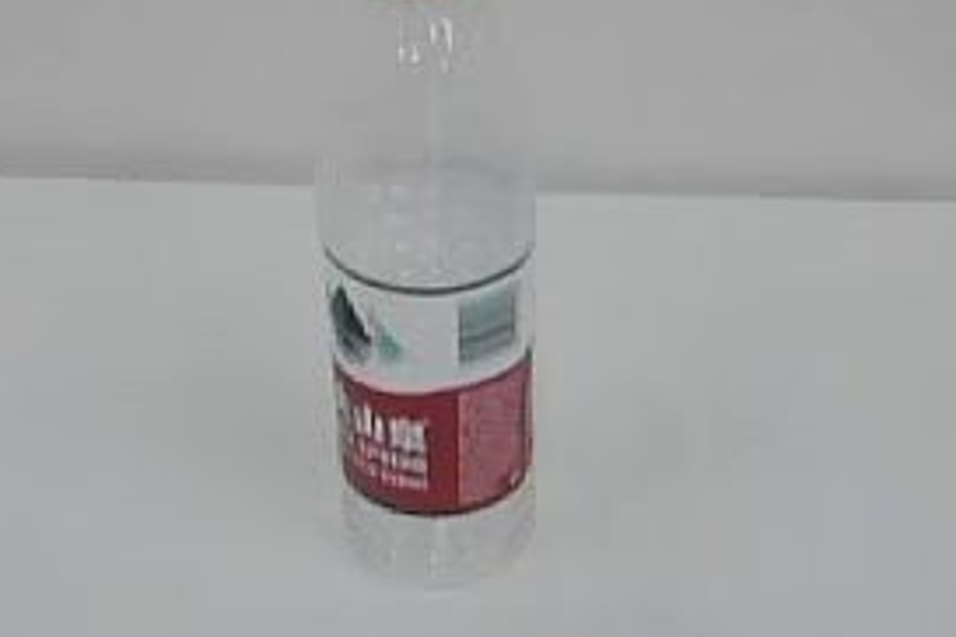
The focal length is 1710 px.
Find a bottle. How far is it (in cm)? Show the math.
Position in the image: (421, 180)
Opposite edges: (320, 238), (534, 238)
Span in pixels = 534 − 320 = 214 px
Physical span ≈ 5.9 cm
Distance = focal length × physical span / span in pixels = 1710 × 5.9 / 214 = 47.1 cm
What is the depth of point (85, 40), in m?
0.70
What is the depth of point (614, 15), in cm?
68.7
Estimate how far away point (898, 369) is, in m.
0.65
